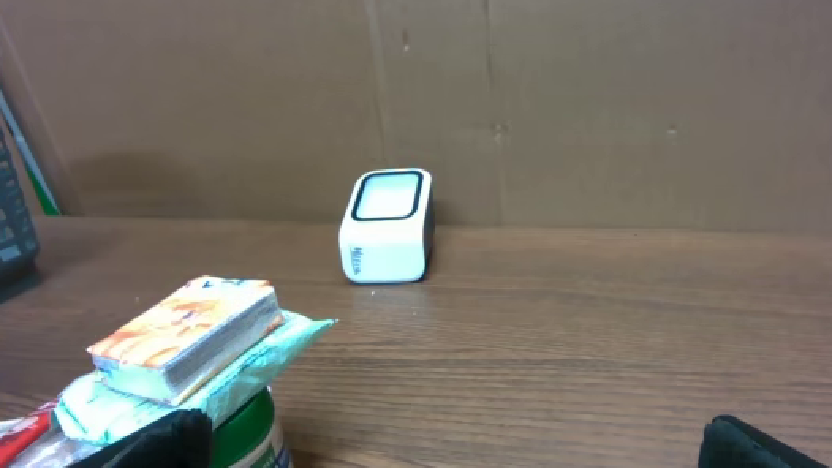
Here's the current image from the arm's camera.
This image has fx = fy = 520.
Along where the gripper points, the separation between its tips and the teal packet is 10.7cm.
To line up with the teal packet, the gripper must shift left.
